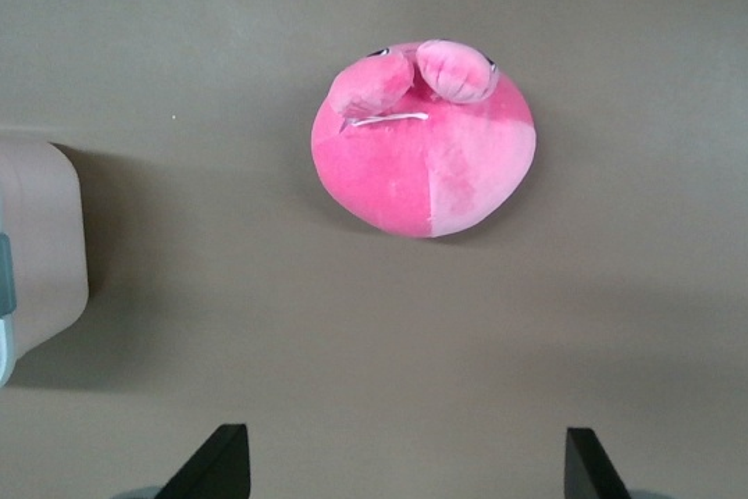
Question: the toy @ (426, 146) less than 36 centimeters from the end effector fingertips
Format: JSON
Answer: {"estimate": true}

